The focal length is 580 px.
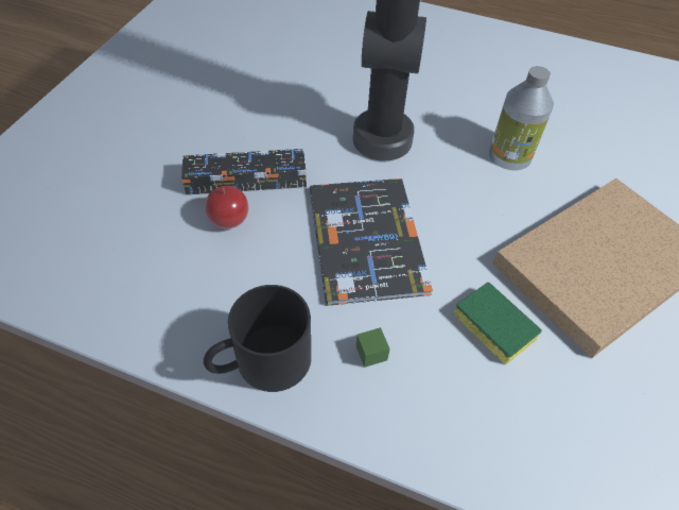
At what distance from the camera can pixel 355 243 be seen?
81.1cm

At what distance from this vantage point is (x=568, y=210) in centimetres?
83.3

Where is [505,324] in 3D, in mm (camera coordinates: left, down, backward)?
(-207, 87, -722)

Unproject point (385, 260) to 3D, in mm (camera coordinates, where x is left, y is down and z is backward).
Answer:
(-63, 8, -794)

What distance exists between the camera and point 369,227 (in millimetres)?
829

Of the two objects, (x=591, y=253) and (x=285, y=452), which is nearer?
(x=591, y=253)

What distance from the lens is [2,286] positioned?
30.14 inches

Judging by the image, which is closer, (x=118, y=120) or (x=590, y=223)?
(x=590, y=223)

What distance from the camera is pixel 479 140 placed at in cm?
96.3

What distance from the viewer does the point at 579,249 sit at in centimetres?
79.2

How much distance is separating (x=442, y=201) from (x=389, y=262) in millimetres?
154

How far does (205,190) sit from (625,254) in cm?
60.4

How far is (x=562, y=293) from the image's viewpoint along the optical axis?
746 millimetres

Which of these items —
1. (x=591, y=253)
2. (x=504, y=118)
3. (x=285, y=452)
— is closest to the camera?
(x=591, y=253)

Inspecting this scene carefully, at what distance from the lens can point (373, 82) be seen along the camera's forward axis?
0.84 m

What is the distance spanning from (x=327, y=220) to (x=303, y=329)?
193mm

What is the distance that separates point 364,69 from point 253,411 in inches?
26.64

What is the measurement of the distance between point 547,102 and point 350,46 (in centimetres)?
43.6

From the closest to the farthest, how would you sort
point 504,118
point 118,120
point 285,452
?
point 504,118, point 118,120, point 285,452

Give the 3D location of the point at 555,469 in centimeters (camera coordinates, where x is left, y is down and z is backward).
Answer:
(-23.9, 23.7, -64.1)

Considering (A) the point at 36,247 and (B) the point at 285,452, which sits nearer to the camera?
(A) the point at 36,247

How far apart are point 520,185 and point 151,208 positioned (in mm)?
564

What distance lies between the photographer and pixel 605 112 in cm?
101.7
